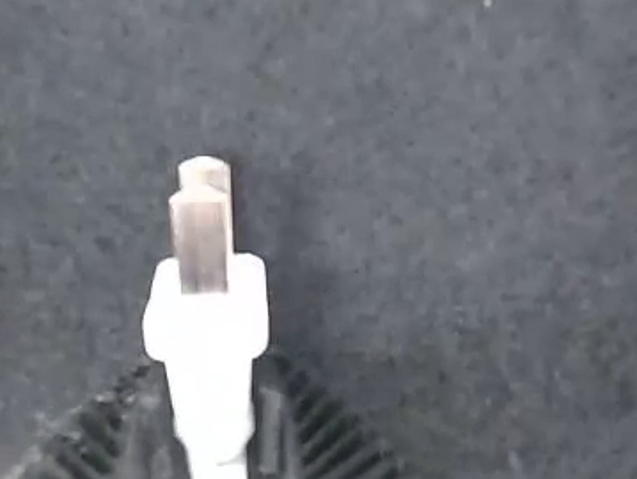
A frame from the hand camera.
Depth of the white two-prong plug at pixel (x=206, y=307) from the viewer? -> 0.099m
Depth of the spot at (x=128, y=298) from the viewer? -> 0.112m
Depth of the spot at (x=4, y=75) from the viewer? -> 0.100m
